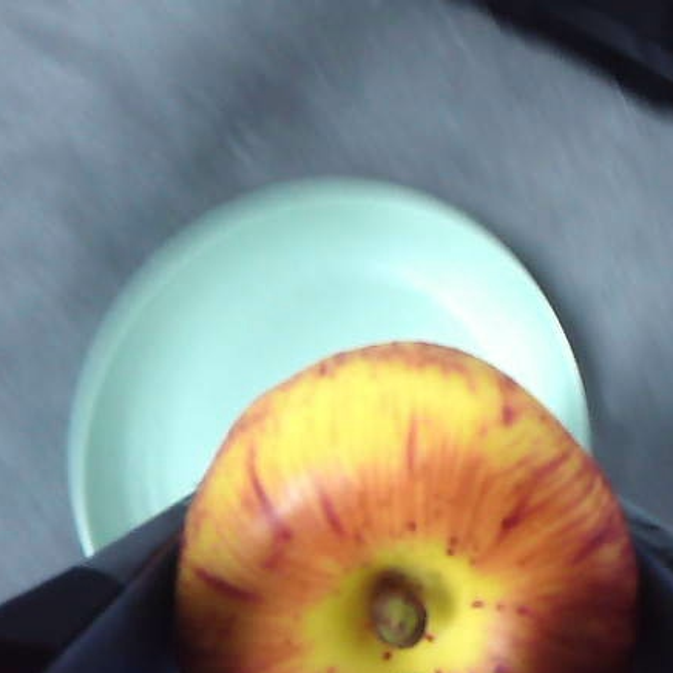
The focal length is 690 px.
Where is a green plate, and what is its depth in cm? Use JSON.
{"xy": [298, 273], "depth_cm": 30.2}
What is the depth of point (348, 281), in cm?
30.0
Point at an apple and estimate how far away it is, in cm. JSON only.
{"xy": [397, 520], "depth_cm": 8.5}
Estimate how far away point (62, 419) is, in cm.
30.6
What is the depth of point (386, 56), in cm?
34.1
